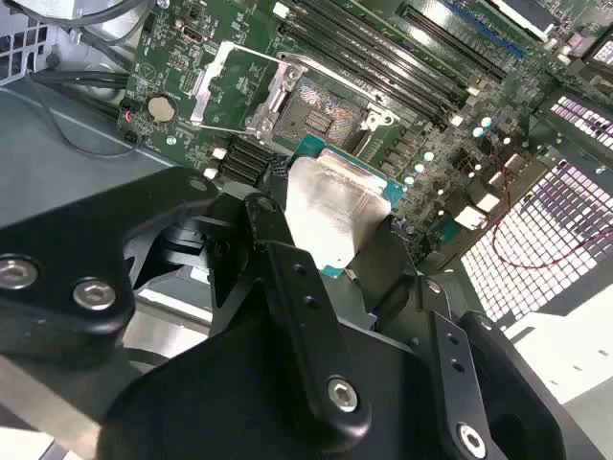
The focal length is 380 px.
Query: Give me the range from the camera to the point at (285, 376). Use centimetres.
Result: Around 6.6 centimetres.
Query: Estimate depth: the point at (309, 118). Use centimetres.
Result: Around 29.8 centimetres.
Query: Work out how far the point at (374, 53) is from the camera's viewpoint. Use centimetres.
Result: Around 27.1 centimetres.
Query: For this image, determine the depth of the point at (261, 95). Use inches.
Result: Around 11.5 inches.
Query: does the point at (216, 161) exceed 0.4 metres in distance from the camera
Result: No.
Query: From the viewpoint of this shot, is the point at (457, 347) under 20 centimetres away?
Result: Yes.
